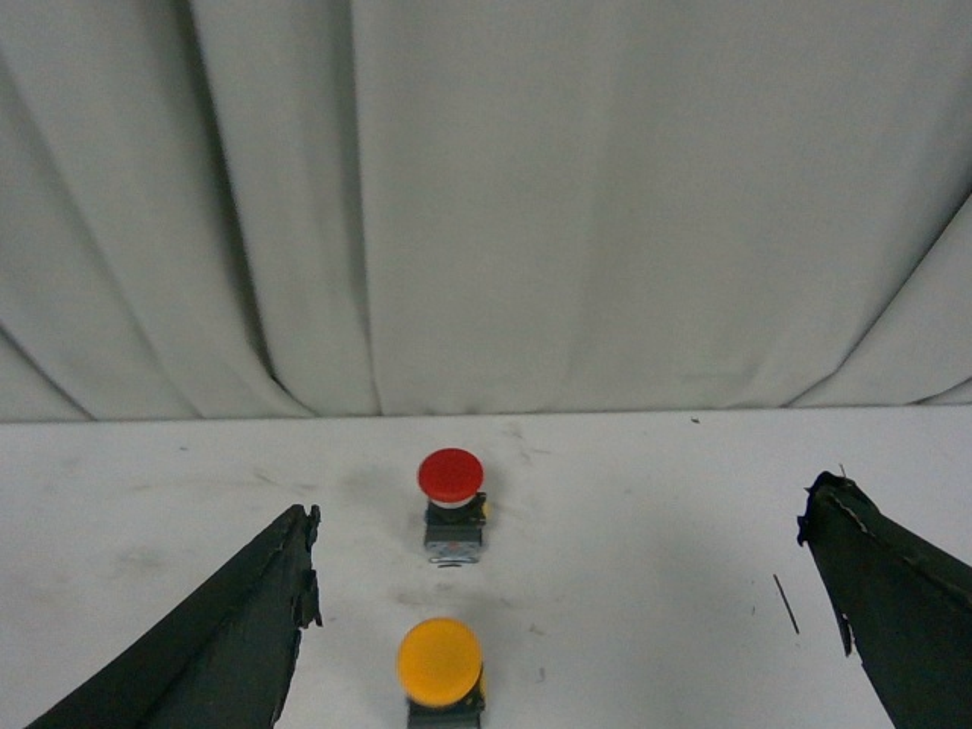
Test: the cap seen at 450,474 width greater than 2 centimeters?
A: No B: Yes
B
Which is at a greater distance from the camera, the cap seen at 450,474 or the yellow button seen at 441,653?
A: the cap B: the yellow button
A
